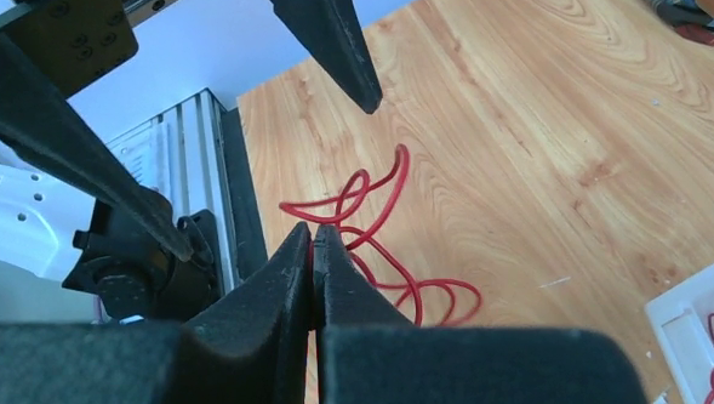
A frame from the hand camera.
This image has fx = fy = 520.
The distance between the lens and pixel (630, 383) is 3 centimetres.
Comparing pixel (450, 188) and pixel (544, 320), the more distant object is pixel (450, 188).
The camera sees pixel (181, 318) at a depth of 45 centimetres.
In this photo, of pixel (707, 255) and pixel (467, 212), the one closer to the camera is pixel (707, 255).
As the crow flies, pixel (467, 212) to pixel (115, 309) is 29 centimetres.
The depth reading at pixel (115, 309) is 40 centimetres.
